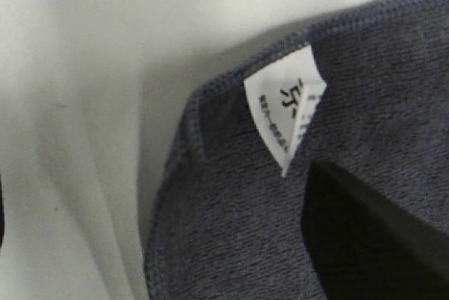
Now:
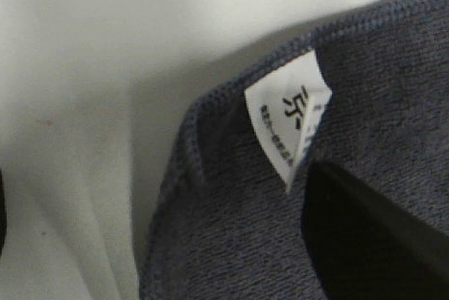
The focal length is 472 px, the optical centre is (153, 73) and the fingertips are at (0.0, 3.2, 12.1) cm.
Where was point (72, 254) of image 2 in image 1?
[82, 231]
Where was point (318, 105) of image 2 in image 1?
[312, 95]
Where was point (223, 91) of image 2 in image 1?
[223, 80]
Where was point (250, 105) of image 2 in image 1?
[250, 94]
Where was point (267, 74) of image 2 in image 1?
[265, 66]
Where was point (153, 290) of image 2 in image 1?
[156, 265]
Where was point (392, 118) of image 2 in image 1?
[384, 111]
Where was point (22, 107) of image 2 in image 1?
[40, 91]
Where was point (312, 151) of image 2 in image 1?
[307, 140]
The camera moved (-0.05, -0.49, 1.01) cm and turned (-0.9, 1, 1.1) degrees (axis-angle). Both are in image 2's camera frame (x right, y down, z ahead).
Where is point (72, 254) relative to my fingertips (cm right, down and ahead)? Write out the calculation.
In image 1: (82, 231)
Lens distortion: small
Corrected for the turn = (82, 231) rotated by (0.9, -1, -1.1) degrees = (77, 225)
Shift in y = 225 - 254 = -29 px
Pixels from centre = 225 - 73 = 152 px
Depth = (focal length · move down - pixels from centre · move ahead) / shift = (472 · (-0.49) - 152 · 1.01) / (-29) = (-231.28 - 153.52) / (-29) = -384.8 / (-29) = 13.3 cm
Right of the camera = (x - centre x) · depth / focal length = (72 - 153) · 13.3 / 472 = -2.3 cm
Down from the camera = (y - centre y) · depth / focal length = (254 - 73) · 13.3 / 472 = 5.1 cm
From the fingertips = (right, down, depth) - fingertips = (-2.3, 5.1, 13.3) - (0.0, 3.2, 12.1) = (-2.3, 1.9, 1.2) cm
Between the fingers? no
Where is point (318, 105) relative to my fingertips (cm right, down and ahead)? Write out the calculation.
In image 1: (312, 95)
Lens distortion: small
Corrected for the turn = (312, 95) rotated by (0.9, -1, -1.1) degrees = (303, 85)
Shift in y = 85 - 105 = -20 px
Pixels from centre = 85 - 73 = 12 px
Depth = (focal length · move down - pixels from centre · move ahead) / shift = (472 · (-0.49) - 12 · 1.01) / (-20) = (-231.28 - 12.12) / (-20) = -243.4 / (-20) = 12.2 cm
Right of the camera = (x - centre x) · depth / focal length = (318 - 153) · 12.2 / 472 = 4.3 cm
Down from the camera = (y - centre y) · depth / focal length = (105 - 73) · 12.2 / 472 = 0.8 cm
From the fingertips = (right, down, depth) - fingertips = (4.3, 0.8, 12.2) - (0.0, 3.2, 12.1) = (4.3, -2.4, 0.1) cm
Between the fingers? no
